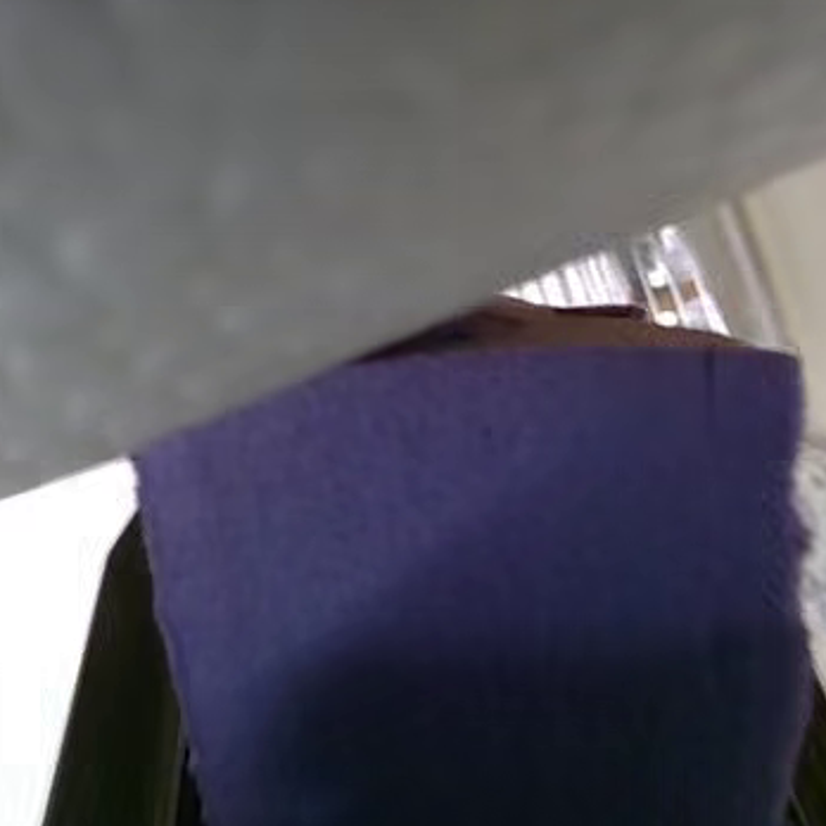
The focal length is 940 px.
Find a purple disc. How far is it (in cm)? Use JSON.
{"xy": [471, 604], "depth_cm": 5.9}
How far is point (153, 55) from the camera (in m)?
0.041
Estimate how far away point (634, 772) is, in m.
0.062
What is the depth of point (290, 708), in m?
0.062
